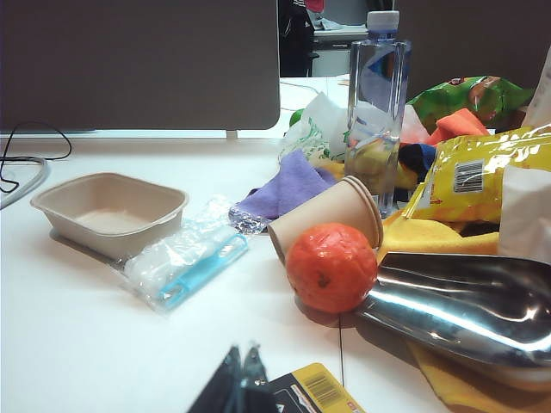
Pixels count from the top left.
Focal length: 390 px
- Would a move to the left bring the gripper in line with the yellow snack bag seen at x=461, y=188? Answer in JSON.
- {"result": false}
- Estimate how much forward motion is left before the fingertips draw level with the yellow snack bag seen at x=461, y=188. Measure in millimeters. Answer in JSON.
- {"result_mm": 285}
